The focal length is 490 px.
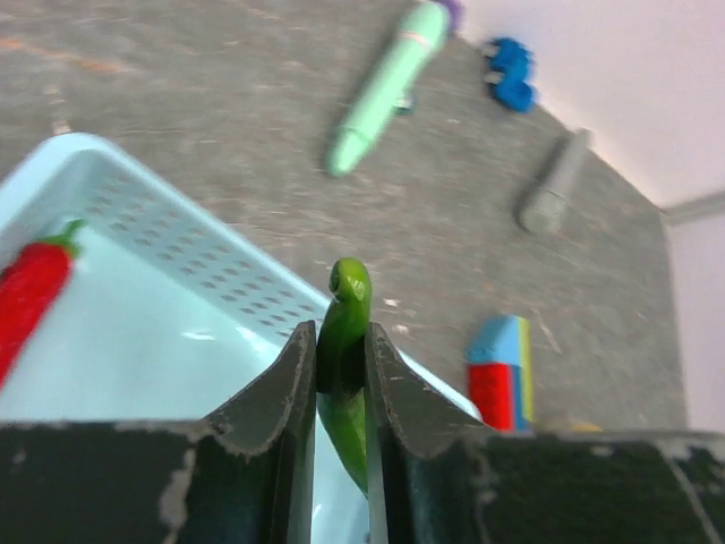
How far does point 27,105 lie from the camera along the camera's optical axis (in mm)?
277

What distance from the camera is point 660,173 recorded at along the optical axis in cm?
81.2

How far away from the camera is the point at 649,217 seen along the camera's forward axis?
826 millimetres

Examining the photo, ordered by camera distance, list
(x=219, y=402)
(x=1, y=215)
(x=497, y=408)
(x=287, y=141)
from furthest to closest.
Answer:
(x=497, y=408) → (x=287, y=141) → (x=219, y=402) → (x=1, y=215)

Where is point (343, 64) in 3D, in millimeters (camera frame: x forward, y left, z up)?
(449, 18, 191)

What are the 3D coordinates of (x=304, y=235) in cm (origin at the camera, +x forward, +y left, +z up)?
(37.8, 4.5, 2.8)

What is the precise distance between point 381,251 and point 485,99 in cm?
27.8

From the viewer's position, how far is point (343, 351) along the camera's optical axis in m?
0.13

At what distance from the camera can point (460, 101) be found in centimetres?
55.1

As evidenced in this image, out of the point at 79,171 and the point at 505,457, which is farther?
the point at 79,171

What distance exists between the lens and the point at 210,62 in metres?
0.36

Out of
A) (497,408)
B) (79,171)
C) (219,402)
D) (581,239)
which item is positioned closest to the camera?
(79,171)

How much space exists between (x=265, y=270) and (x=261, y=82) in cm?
19.7

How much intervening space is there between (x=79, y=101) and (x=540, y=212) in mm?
446

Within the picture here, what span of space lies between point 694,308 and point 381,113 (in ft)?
2.31

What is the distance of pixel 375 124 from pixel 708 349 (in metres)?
0.71

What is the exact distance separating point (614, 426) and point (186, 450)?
0.68 meters

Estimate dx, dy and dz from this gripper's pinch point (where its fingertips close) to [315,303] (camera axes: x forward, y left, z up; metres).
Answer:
(0.125, 0.020, 0.002)

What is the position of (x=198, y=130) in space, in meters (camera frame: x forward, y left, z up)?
(0.342, 0.116, 0.100)

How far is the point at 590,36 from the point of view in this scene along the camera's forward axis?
0.59 meters

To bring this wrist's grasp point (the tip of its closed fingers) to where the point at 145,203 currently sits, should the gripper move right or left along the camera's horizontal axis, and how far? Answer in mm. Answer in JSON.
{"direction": "left", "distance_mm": 102}

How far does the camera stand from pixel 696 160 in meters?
0.77

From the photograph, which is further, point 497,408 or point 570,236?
point 570,236

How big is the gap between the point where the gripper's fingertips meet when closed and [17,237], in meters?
0.17

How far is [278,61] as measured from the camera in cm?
40.1

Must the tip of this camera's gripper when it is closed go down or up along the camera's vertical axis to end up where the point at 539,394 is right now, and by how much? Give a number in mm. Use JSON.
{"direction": "down", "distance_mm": 111}

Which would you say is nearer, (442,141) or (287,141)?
(287,141)
